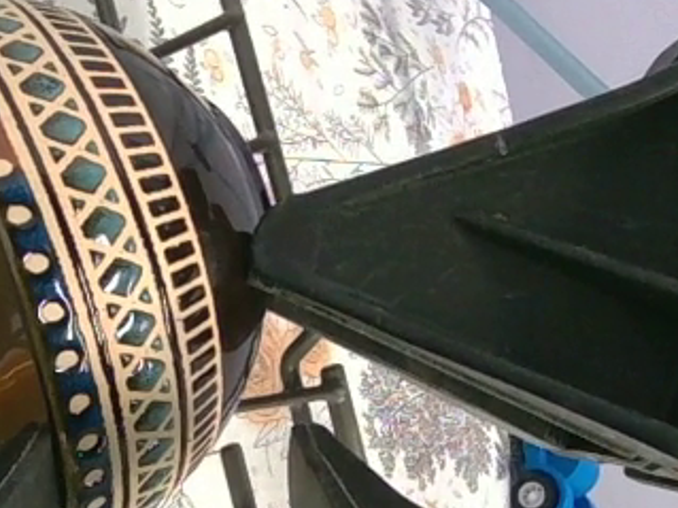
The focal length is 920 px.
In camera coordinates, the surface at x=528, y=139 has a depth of 15.8 centimeters.
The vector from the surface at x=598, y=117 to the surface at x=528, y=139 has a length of 1.1 centimeters.
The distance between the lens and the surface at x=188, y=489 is 29.5 centimeters.
